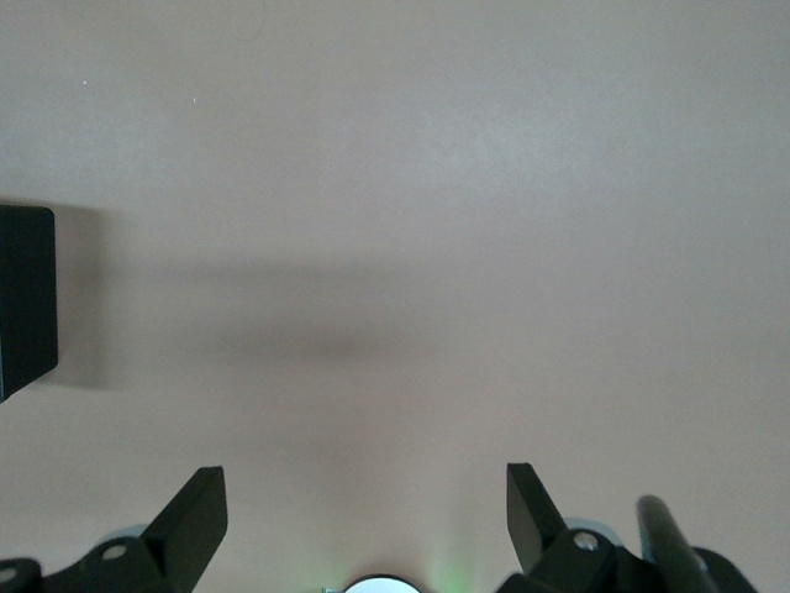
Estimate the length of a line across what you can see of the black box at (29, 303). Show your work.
Physical size ≈ 22.1 cm
Endpoints: (29, 206), (29, 383)
Apparent size = 383 - 206 = 177 px
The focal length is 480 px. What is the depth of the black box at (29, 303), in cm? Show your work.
Distance from the camera = focal length · physical size / apparent size = 480 · 22.1 / 177 = 59.9 cm
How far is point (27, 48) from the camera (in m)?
0.580
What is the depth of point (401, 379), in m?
0.648
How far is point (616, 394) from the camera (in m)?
0.638
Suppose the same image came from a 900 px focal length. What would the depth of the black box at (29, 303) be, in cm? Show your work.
Distance from the camera = focal length · physical size / apparent size = 900 · 22.1 / 177 = 112.4 cm
